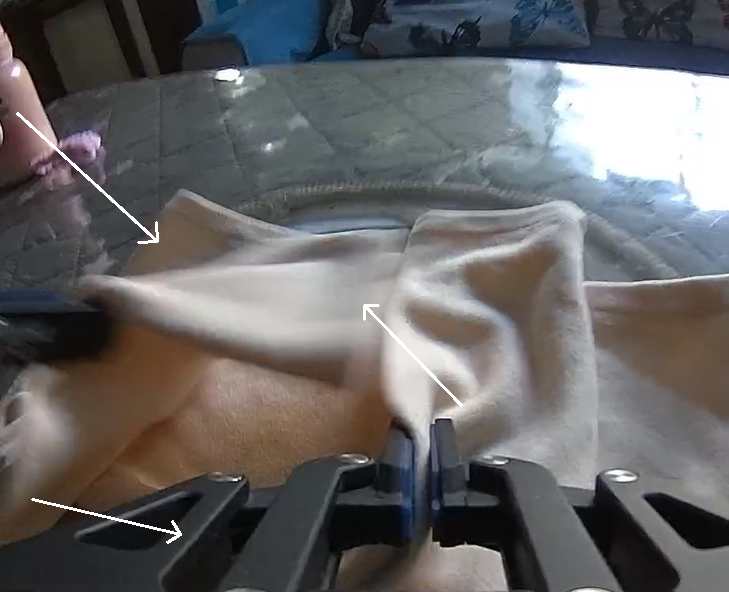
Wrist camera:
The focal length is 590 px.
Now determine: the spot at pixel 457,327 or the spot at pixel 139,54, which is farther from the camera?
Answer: the spot at pixel 139,54
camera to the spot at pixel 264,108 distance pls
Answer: about 44.2 cm
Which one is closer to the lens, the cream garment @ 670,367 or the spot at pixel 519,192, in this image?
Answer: the cream garment @ 670,367
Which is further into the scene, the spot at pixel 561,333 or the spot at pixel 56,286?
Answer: the spot at pixel 56,286
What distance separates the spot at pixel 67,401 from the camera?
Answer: about 15.9 cm
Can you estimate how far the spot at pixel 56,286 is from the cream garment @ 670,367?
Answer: about 31.5 cm
